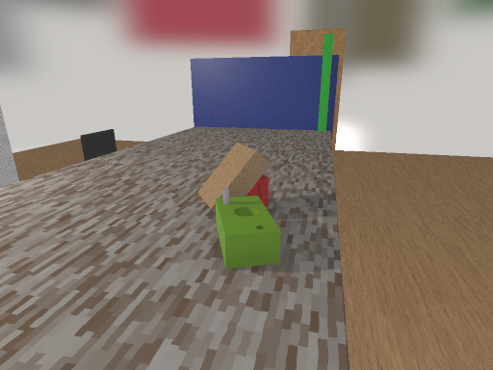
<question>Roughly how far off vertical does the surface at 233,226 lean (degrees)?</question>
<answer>90°.</answer>
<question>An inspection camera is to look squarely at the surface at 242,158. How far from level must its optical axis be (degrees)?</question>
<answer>42°.</answer>
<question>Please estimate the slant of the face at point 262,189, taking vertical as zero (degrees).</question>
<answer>0°.</answer>
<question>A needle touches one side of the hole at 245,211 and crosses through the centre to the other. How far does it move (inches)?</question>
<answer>1.5 inches.</answer>
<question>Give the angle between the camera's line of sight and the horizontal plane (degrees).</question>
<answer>18°.</answer>
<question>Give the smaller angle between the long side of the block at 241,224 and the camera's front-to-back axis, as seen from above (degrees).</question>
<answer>11°.</answer>
